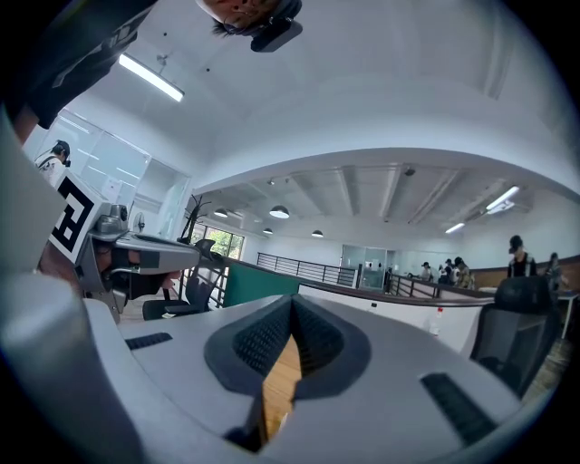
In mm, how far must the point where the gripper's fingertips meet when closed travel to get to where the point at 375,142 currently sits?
1364

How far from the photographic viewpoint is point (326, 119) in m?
1.285

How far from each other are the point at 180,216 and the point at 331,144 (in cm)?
329.0

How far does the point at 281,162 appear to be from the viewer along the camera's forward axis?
1.411 m

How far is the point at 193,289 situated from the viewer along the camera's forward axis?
1.114m

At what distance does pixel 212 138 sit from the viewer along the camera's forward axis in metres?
2.481

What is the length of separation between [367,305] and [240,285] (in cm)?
99.0

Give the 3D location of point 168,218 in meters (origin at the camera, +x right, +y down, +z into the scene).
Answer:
(-2.867, -0.257, 2.554)

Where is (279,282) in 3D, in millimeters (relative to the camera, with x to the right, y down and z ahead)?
(-93, 398, 1006)

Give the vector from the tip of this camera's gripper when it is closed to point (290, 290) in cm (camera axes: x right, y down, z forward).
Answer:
(-0.3, 39.1, 85.4)

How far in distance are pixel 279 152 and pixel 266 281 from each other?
1384 millimetres

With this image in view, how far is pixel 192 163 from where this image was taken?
2588mm

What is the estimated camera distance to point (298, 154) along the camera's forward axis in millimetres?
1325

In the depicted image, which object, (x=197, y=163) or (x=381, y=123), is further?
(x=197, y=163)

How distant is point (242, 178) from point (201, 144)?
6.375 feet

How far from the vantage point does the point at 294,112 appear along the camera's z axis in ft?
5.274

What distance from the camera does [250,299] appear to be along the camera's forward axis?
1046mm

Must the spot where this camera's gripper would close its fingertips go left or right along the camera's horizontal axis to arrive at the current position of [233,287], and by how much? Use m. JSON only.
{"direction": "left", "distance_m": 0.522}

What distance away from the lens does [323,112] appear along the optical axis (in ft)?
4.395

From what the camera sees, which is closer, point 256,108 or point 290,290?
point 290,290

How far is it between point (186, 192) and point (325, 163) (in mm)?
3060

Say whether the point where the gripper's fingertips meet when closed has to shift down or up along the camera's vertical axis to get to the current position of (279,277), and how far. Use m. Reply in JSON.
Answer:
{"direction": "down", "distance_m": 0.312}

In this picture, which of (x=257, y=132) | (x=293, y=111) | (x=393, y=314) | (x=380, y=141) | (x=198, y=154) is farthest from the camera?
(x=198, y=154)

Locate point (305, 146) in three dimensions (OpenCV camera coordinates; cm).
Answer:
(14.7, -87.6, 130.9)

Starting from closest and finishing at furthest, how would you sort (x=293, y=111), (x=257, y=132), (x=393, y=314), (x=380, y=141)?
(x=393, y=314), (x=380, y=141), (x=293, y=111), (x=257, y=132)

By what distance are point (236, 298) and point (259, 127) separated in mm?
2437

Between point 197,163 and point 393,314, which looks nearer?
point 393,314
